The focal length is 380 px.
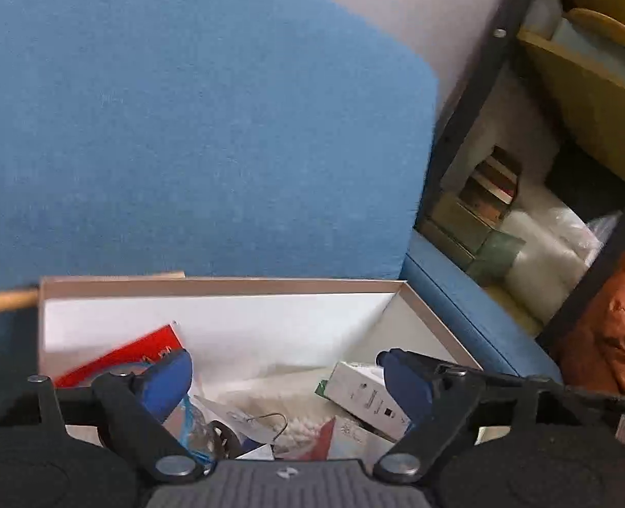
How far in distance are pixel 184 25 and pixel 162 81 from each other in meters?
0.040

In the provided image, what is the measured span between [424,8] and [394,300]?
0.347 meters

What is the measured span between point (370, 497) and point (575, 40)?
22.98 inches

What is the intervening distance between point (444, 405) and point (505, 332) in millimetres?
329

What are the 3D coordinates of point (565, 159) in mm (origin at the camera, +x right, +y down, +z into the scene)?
(647, -242, 804)

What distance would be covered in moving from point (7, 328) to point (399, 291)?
1.070ft

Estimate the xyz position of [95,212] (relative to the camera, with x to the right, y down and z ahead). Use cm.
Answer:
(-12.6, -2.5, 19.8)

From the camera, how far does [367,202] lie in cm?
34.3

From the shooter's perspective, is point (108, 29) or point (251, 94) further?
point (251, 94)

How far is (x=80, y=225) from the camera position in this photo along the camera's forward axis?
0.194 m

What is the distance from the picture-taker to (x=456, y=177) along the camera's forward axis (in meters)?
0.561

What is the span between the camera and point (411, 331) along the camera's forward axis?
34.6cm

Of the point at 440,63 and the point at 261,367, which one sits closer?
the point at 261,367

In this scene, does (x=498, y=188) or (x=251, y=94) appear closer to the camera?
(x=251, y=94)

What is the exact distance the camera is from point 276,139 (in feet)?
0.873

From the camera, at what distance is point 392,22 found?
37.6 centimetres

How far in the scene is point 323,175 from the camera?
30.2cm

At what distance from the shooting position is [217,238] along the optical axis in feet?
0.846

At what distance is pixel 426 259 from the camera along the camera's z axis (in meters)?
0.427

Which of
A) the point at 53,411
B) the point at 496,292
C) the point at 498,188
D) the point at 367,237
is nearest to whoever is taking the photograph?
the point at 53,411

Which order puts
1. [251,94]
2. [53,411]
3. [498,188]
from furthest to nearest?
1. [498,188]
2. [251,94]
3. [53,411]

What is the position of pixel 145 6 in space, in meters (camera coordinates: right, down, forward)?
(-0.096, -0.149, 0.179)

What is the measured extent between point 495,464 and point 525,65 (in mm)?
649
